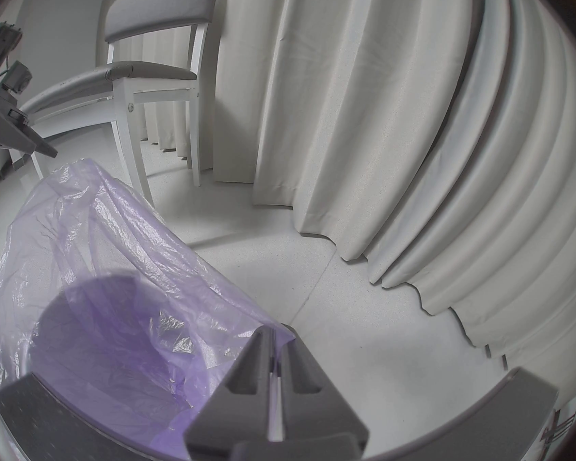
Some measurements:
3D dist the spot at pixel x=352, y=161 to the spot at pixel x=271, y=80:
30.2cm
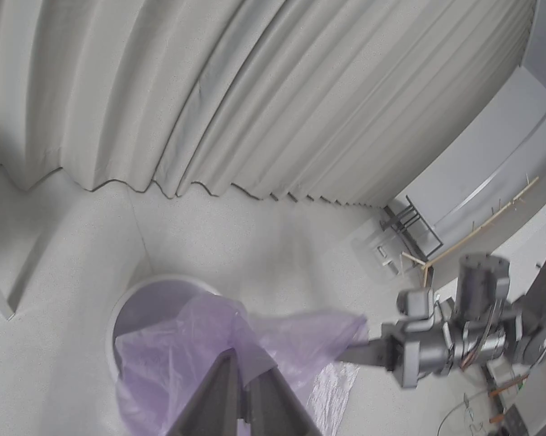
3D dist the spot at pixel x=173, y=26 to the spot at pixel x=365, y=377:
132.0cm
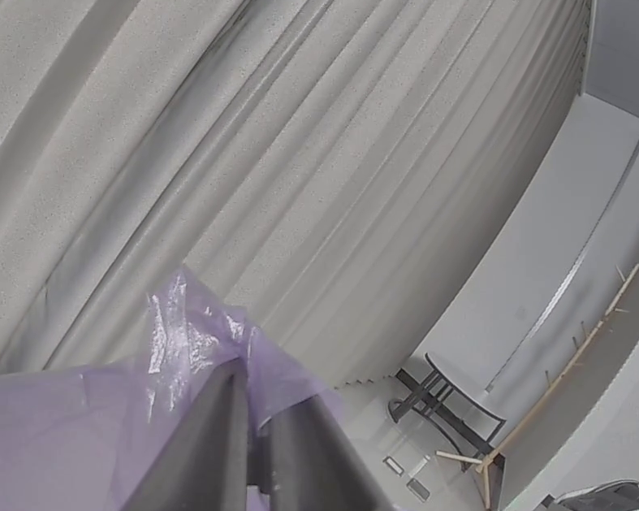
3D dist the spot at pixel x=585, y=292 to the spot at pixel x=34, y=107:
372.0cm
